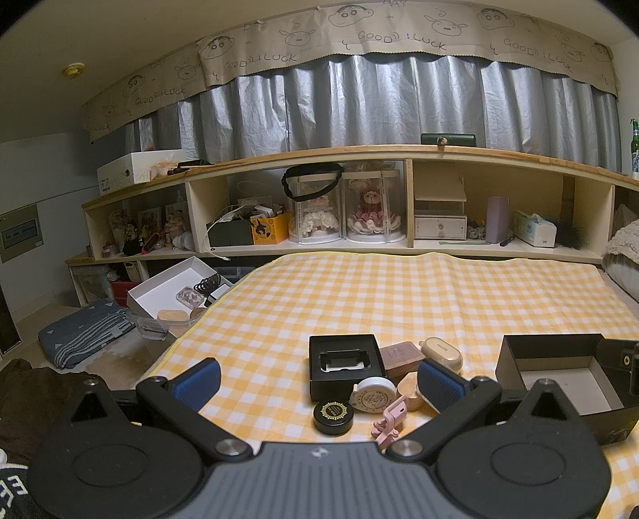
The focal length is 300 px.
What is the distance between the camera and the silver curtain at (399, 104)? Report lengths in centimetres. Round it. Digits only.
88
